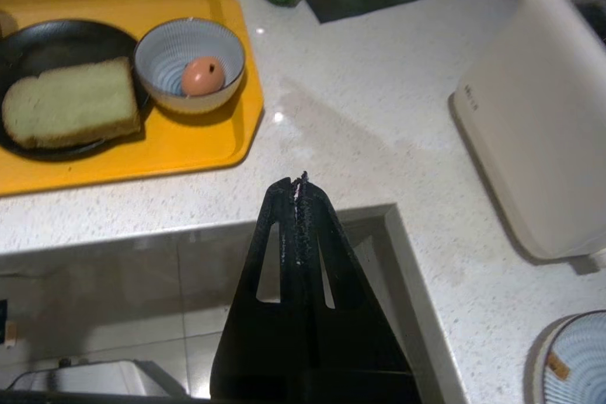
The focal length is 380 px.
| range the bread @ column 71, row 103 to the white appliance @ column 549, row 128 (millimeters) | 463 |
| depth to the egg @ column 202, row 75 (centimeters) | 40.7 |
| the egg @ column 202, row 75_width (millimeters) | 46 |
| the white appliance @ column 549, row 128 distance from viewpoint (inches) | 13.2 |
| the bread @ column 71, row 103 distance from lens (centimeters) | 39.8 |
